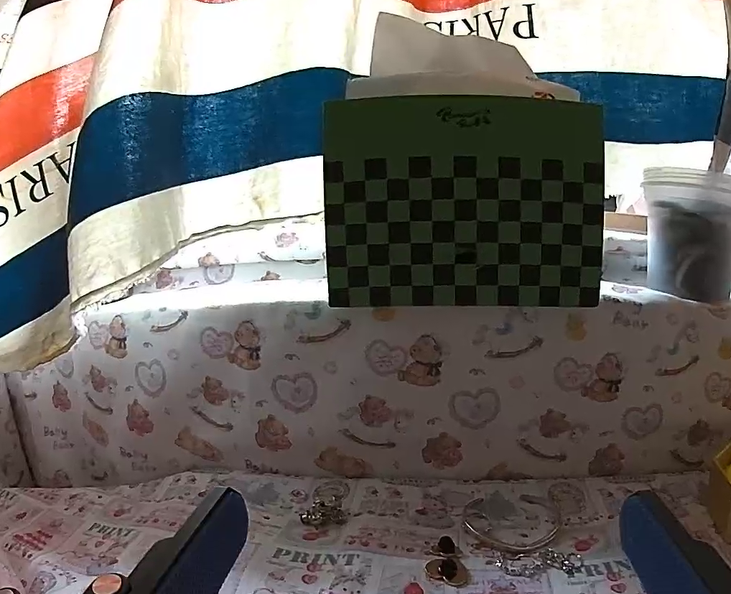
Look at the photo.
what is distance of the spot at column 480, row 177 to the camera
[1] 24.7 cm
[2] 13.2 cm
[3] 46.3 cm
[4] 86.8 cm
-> 1
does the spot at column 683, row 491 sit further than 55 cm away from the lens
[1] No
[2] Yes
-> 1
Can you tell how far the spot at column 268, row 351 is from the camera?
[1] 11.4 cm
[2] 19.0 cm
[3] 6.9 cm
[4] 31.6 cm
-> 4
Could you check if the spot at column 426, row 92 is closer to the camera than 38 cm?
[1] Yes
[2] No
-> 1
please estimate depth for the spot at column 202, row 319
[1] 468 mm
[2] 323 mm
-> 2
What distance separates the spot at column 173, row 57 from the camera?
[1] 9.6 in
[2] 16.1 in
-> 1
